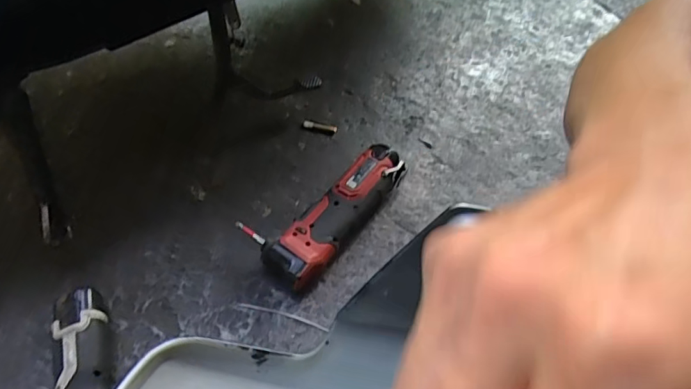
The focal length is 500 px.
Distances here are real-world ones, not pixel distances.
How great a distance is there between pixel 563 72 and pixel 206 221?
0.709 m

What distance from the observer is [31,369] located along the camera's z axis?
1.680 feet

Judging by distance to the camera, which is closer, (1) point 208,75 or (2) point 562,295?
(2) point 562,295

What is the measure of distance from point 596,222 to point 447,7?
1006mm

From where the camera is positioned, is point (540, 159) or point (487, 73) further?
point (487, 73)

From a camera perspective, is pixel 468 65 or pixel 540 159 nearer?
pixel 540 159

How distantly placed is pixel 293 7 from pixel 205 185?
410 millimetres

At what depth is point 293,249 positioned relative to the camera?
1.883 ft

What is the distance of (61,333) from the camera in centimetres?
49.2

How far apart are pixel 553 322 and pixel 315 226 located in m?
0.499

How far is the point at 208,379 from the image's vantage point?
276 millimetres

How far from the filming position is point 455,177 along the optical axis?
715 millimetres

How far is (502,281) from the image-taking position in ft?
0.362

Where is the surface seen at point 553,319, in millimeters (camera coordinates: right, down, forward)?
(42, 25, 100)

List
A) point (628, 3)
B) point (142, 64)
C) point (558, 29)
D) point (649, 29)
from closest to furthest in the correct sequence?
point (649, 29) → point (142, 64) → point (558, 29) → point (628, 3)

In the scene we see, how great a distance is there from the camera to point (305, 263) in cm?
56.3

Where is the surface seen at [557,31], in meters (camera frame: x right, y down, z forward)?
(0.445, -0.341, 1.041)

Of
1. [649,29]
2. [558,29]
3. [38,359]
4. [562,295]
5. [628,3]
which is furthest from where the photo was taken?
[628,3]

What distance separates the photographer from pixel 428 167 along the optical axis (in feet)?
2.350

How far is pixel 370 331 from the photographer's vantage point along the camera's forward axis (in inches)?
12.14

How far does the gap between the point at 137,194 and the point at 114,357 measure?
20.5 centimetres

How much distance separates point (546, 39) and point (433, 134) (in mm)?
437

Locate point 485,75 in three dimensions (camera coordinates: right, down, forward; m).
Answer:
(0.250, -0.212, 0.882)
